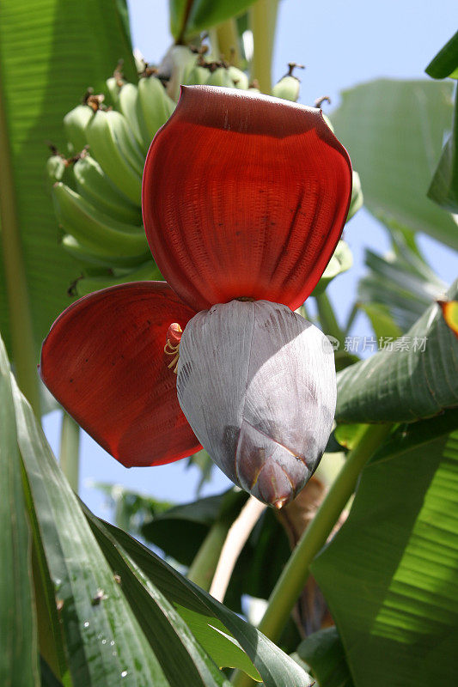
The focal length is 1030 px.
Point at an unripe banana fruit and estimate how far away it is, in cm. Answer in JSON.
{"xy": [116, 152], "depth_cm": 112.8}
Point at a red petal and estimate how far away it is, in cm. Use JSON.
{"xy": [244, 197], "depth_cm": 78.6}
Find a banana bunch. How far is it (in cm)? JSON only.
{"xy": [121, 162], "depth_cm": 113.0}
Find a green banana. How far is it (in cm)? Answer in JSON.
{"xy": [96, 226], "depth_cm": 112.5}
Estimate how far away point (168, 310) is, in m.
0.87
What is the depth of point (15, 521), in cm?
65.2
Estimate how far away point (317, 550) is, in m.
1.17
